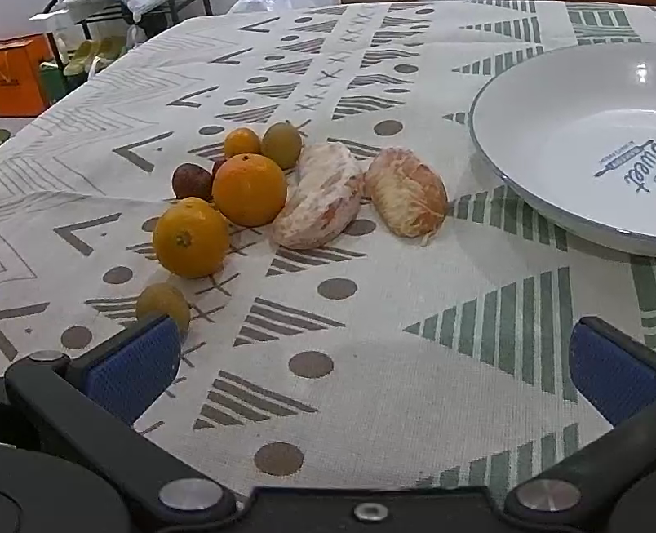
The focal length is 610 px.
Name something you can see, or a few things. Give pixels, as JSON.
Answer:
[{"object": "small green-brown fruit", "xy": [164, 304]}, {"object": "empty white bowl", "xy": [526, 170]}]

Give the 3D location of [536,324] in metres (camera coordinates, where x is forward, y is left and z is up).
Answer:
(0.248, -0.087, -0.026)

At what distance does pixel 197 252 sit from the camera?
0.295 m

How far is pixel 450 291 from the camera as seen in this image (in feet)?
0.889

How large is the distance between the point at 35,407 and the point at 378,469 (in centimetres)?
15.6

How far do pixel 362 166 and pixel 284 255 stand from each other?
0.084m

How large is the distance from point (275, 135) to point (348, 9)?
0.292 meters

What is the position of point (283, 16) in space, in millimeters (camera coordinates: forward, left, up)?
(606, 50, 262)

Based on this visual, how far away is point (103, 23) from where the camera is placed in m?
1.930

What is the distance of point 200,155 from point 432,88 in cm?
17.0

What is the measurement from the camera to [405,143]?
0.367m

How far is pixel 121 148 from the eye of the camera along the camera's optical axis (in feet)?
1.385

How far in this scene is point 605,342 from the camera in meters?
0.116

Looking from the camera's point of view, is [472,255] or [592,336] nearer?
[592,336]

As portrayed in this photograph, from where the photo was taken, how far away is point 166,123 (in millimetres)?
442

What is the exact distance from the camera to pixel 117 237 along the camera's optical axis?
352 millimetres

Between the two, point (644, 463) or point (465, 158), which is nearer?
point (644, 463)

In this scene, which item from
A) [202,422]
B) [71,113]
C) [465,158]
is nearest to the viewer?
[202,422]
